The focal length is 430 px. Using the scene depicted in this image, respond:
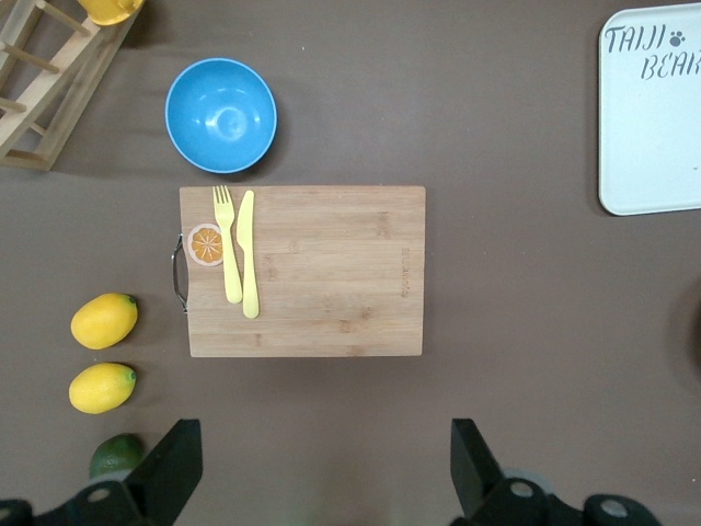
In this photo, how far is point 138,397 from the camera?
61.6 cm

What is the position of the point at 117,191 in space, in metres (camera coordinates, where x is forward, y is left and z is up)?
(0.572, 0.321, 0.104)

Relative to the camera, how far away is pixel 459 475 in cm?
13.7

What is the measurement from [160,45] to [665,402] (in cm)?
87.8

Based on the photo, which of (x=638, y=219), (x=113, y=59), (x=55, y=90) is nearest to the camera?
(x=55, y=90)

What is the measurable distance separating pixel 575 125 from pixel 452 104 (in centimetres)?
17.1

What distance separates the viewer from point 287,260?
577 millimetres

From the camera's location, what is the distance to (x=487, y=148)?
57.4 centimetres

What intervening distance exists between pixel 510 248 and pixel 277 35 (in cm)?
42.3

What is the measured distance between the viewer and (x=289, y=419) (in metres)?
0.626

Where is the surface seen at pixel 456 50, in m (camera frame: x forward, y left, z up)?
(0.554, -0.134, 0.285)

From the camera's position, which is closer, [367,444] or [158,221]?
[158,221]

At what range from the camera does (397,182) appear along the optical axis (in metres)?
0.578

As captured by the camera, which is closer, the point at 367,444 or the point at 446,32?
the point at 446,32

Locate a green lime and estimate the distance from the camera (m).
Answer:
(116,454), 0.581 m

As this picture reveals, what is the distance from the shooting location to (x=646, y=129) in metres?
0.573

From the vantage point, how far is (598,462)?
0.648 meters

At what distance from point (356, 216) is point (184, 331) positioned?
0.965 feet
